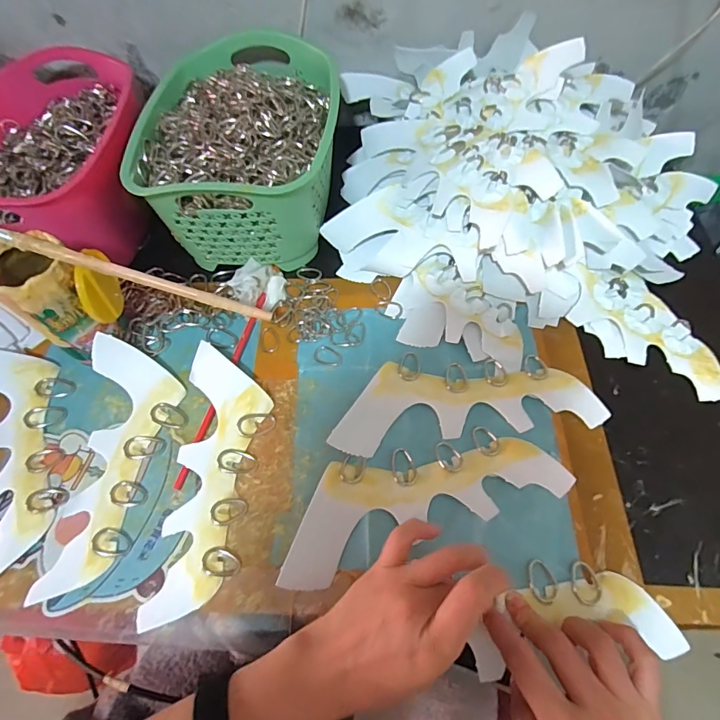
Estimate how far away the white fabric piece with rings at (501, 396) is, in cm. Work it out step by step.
Opposite edges: (327, 439), (603, 403)
Physical size ≈ 25.1 cm
Apparent size = sqrt((603 - 327)^2 + (439 - 403)^2) = 278 px
Focal length ≈ 440 px
Depth = focal length * physical size / apparent size = 440 * 25.1 / 278 = 39.7 cm
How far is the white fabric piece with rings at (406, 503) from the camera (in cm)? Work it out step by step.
Opposite edges: (276, 586), (571, 473)
Physical size ≈ 25.3 cm
Apparent size = sqrt((571 - 276)^2 + (586 - 473)^2) = 316 px
Depth = focal length * physical size / apparent size = 440 * 25.3 / 316 = 35.2 cm
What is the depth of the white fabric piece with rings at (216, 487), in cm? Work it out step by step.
Opposite edges: (208, 343), (144, 632)
Physical size ≈ 25.4 cm
Apparent size = sqrt((208 - 144)^2 + (632 - 343)^2) = 296 px
Depth = focal length * physical size / apparent size = 440 * 25.4 / 296 = 37.8 cm
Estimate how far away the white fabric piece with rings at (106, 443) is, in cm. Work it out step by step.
Opposite edges: (116, 337), (47, 601)
Physical size ≈ 23.4 cm
Apparent size = sqrt((116 - 47)^2 + (601 - 337)^2) = 273 px
Depth = focal length * physical size / apparent size = 440 * 23.4 / 273 = 37.7 cm
